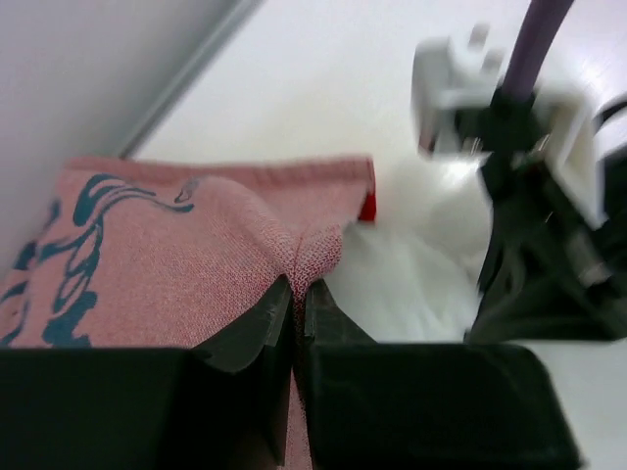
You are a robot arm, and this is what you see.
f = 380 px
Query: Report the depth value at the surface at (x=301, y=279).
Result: The surface at (x=301, y=279) lies at roughly 134 mm from the camera.
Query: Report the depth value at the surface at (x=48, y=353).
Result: The surface at (x=48, y=353) lies at roughly 34 mm from the camera.
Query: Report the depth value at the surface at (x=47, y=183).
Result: The surface at (x=47, y=183) lies at roughly 434 mm from the camera.
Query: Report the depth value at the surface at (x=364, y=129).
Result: The surface at (x=364, y=129) lies at roughly 365 mm from the camera.
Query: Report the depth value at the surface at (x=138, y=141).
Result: The surface at (x=138, y=141) lies at roughly 458 mm from the camera.
